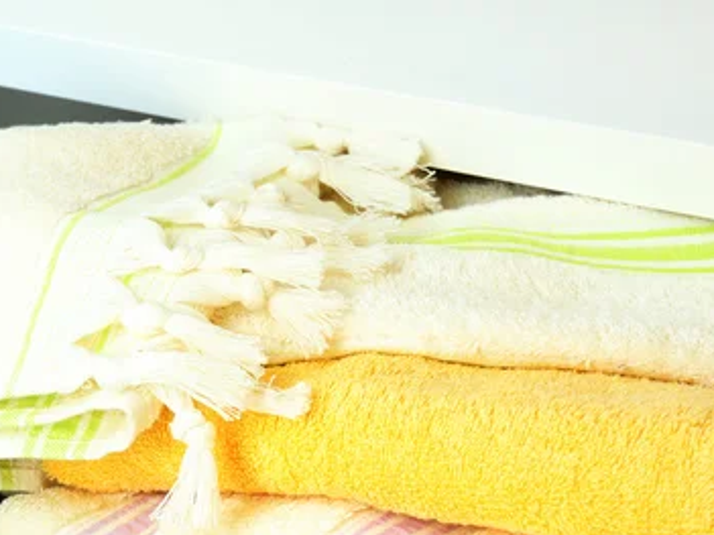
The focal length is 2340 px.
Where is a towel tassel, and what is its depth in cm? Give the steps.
Position in the image: (180, 377)
Edge pixels: (90, 363), (255, 387)
Apparent size = sqrt((255 - 90)^2 + (387 - 363)^2) = 167 px
Physical size ≈ 8.5 cm
Depth = focal length * physical size / apparent size = 2340 * 8.5 / 167 = 119.1 cm
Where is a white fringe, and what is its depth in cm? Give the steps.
Position in the image: (255, 271)
Edge pixels: (157, 519), (365, 133)
Apparent size = sqrt((365 - 157)^2 + (519 - 133)^2) = 438 px
Physical size ≈ 23.2 cm
Depth = focal length * physical size / apparent size = 2340 * 23.2 / 438 = 123.9 cm
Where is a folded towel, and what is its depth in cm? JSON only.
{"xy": [121, 289], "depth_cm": 123.1}
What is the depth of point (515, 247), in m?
1.299
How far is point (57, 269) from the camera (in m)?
1.263
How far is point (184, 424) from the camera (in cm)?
120.4
